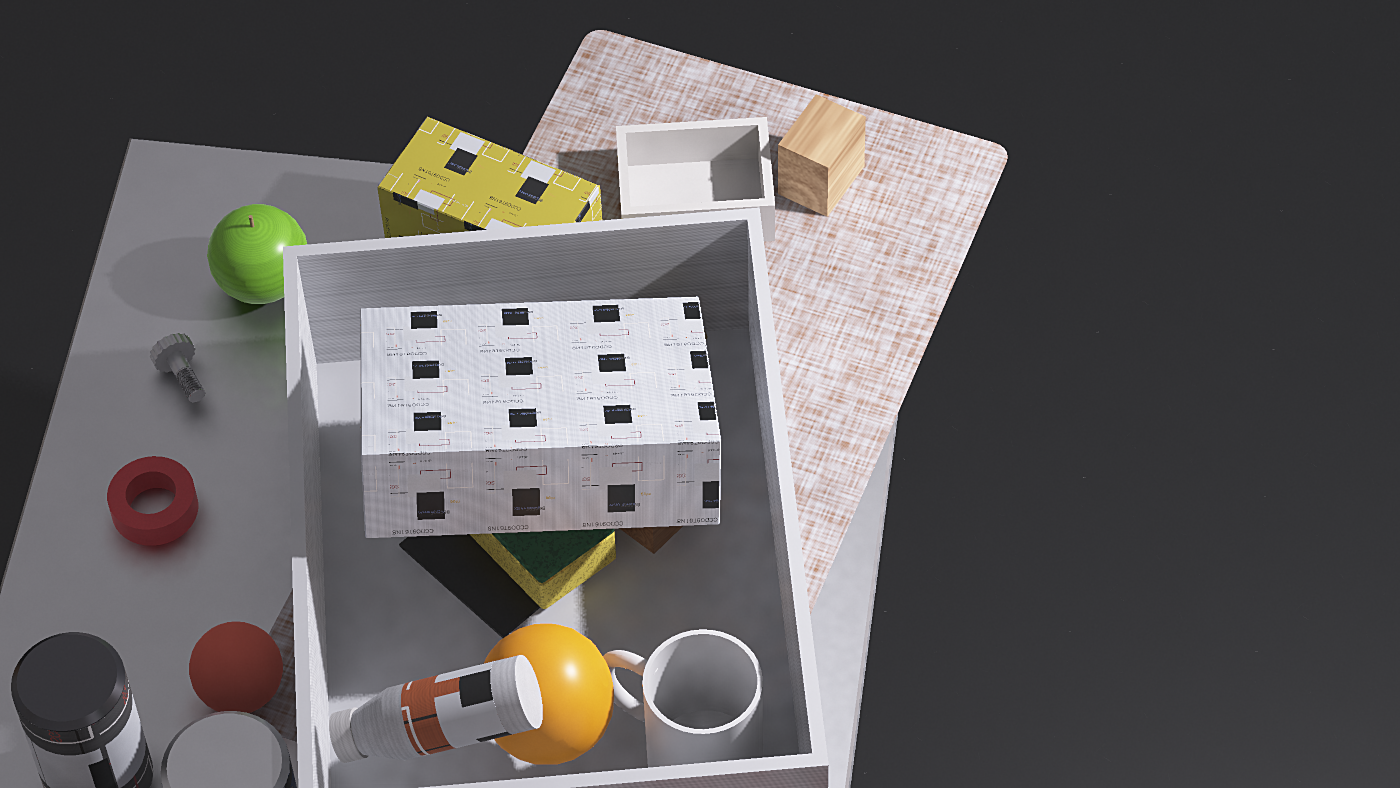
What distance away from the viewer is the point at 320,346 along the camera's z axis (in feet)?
7.662

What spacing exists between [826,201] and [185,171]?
0.436m

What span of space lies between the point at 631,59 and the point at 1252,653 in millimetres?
866

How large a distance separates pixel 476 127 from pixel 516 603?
1.194 meters

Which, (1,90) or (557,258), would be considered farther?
(1,90)

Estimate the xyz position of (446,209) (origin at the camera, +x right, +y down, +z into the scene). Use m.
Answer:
(-0.163, -0.119, 2.325)

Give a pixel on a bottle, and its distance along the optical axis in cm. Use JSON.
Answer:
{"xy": [441, 712], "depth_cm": 204.9}

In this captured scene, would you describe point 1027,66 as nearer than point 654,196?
No

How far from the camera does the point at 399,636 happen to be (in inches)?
87.88

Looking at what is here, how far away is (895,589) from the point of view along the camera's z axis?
10.084 feet

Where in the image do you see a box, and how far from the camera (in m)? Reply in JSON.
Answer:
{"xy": [537, 417], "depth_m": 2.120}

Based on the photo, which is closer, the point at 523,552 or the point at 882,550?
the point at 523,552

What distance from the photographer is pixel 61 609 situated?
2.252 meters

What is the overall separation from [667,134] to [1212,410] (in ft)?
2.996

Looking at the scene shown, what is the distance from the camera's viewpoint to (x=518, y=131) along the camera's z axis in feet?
11.040

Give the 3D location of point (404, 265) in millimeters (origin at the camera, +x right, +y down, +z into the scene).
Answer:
(-186, -81, 2272)

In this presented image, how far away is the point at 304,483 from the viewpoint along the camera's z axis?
7.095 ft

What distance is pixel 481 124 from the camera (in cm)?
337.1

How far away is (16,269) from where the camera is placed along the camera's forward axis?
3284 millimetres
